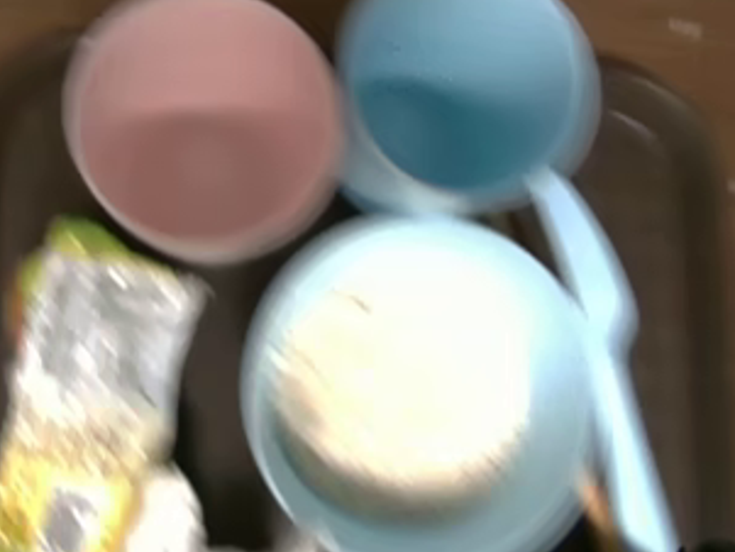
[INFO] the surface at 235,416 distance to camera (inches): 11.5
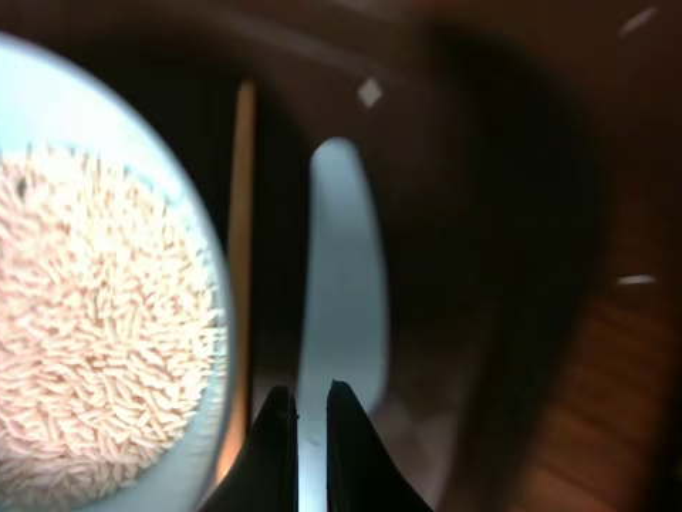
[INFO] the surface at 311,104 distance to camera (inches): 5.2
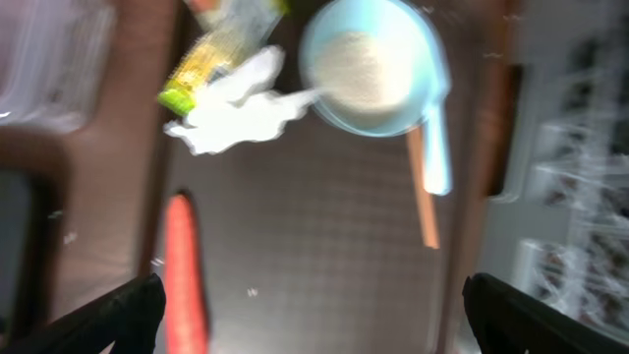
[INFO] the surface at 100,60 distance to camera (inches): 10.0
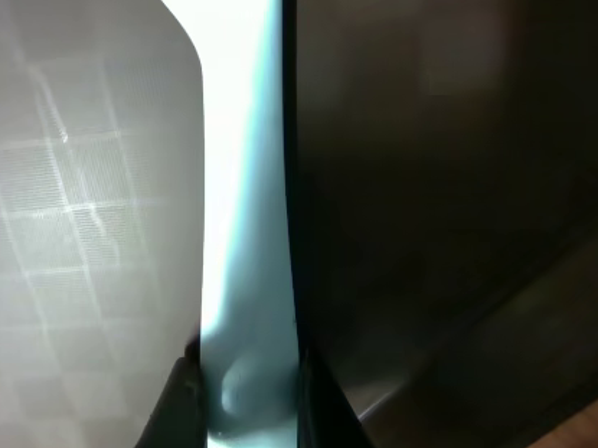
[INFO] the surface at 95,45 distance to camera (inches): 2.8
